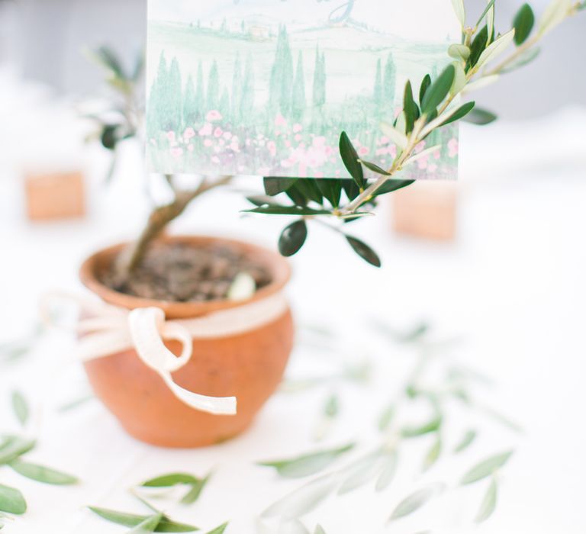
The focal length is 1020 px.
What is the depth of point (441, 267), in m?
0.845
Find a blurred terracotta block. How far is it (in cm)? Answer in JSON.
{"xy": [426, 210], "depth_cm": 90.1}
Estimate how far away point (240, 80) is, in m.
0.465
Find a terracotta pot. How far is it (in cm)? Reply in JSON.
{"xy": [205, 366], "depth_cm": 52.9}
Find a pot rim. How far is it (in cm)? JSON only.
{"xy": [186, 308], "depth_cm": 52.3}
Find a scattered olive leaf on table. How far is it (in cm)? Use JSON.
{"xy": [142, 519], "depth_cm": 49.9}
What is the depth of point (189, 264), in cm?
59.7
